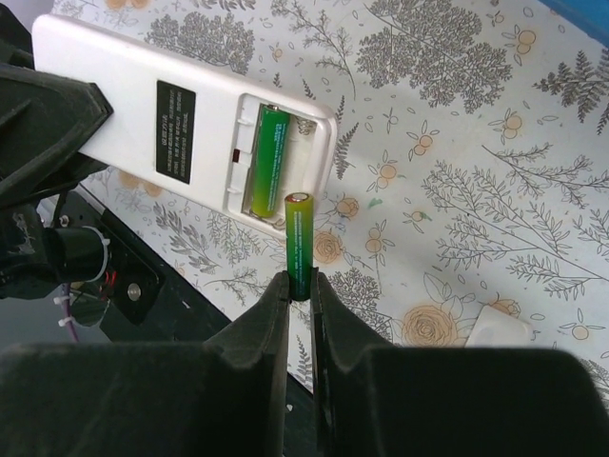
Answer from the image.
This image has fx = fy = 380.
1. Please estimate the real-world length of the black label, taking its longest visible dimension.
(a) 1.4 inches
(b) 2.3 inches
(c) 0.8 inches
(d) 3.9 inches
a
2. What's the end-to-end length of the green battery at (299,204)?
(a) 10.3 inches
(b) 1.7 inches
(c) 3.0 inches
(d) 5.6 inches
b
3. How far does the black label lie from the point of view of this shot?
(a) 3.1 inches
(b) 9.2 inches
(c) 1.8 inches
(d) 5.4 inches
d
